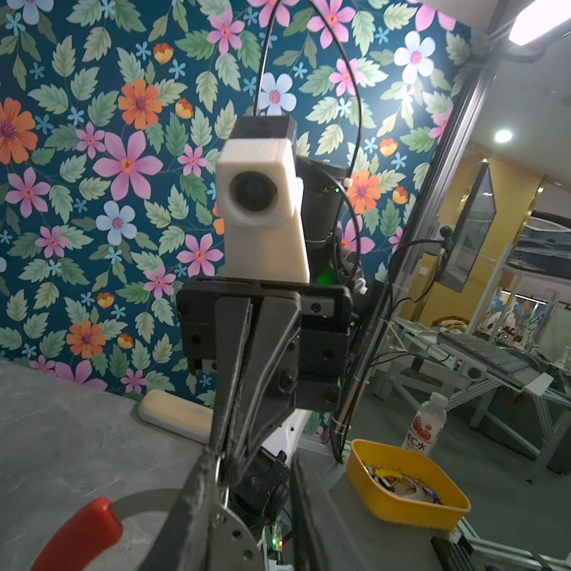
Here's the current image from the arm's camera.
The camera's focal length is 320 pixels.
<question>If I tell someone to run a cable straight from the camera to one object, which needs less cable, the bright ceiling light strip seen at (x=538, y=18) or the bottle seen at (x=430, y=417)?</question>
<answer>the bright ceiling light strip</answer>
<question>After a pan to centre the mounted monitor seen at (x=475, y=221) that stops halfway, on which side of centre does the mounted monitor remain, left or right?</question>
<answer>right</answer>
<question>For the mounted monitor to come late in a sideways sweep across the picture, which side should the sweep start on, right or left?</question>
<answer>left</answer>
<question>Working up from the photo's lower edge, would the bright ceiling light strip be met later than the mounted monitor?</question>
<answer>yes</answer>
